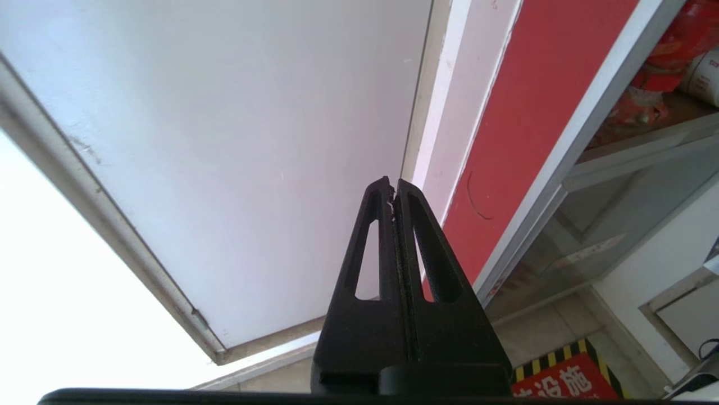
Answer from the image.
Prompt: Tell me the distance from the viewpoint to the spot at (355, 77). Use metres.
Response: 0.561 metres, roughly.

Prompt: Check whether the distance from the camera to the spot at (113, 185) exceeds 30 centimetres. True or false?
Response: True

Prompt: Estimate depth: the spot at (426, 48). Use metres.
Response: Maybe 0.569 metres.

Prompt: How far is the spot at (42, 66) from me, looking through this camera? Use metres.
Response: The depth is 0.399 metres.

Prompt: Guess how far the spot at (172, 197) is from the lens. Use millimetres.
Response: 593 millimetres.

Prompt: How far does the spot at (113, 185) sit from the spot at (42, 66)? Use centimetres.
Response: It comes to 18.4 centimetres.

